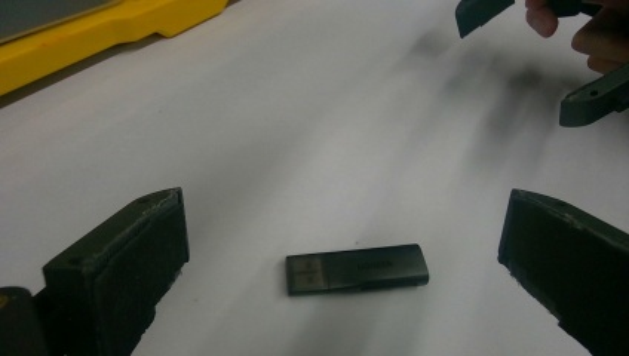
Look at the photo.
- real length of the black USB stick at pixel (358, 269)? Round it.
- 6 centimeters end to end.
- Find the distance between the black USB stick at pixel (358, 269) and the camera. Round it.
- Around 14 centimeters.
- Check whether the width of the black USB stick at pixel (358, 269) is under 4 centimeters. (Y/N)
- Y
